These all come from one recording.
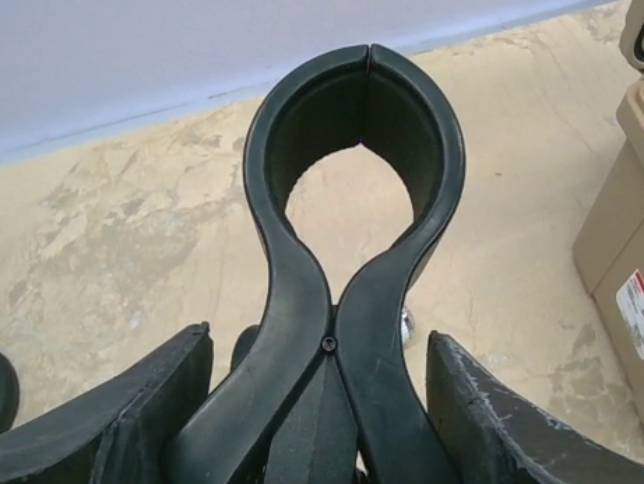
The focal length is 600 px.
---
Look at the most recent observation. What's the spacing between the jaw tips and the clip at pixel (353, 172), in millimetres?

432 mm

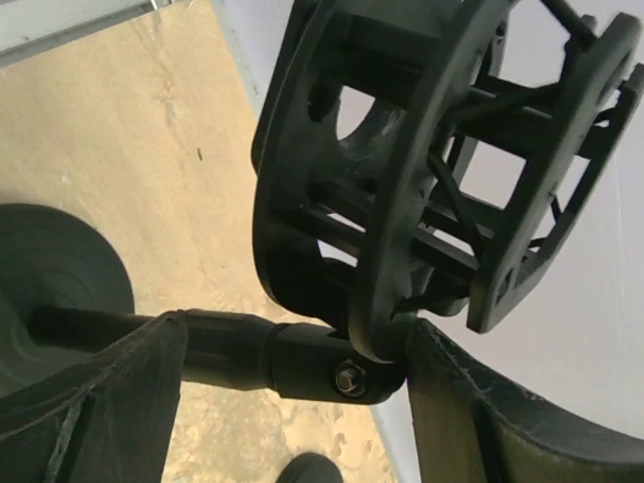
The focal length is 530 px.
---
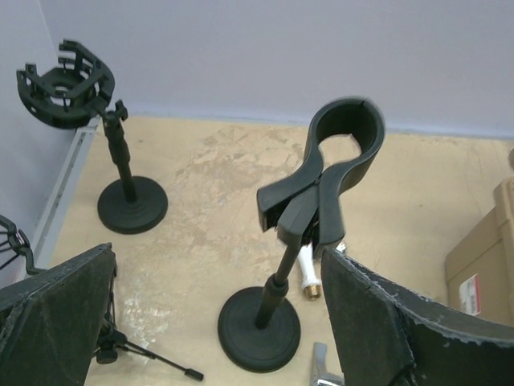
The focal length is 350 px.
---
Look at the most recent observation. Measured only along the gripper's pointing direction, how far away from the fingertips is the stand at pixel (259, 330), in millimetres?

85 mm

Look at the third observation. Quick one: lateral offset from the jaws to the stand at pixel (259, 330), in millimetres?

Right by 38 mm

